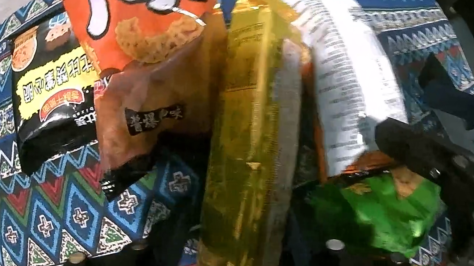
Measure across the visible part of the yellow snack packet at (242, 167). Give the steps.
Real size ≈ 4.1 cm
Edge pixels: (208, 162), (294, 175)
Size in the image = √((294 − 208)² + (175 − 162)²) = 87 px
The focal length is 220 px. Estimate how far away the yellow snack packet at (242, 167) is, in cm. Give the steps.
Distance = focal length × real size ÷ size in the image = 220 × 4.1 ÷ 87 = 10.4 cm
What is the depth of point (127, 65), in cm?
7.8
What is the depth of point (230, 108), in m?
0.103
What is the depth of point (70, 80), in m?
0.099
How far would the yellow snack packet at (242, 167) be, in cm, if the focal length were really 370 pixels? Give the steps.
Distance = focal length × real size ÷ size in the image = 370 × 4.1 ÷ 87 = 17.4 cm
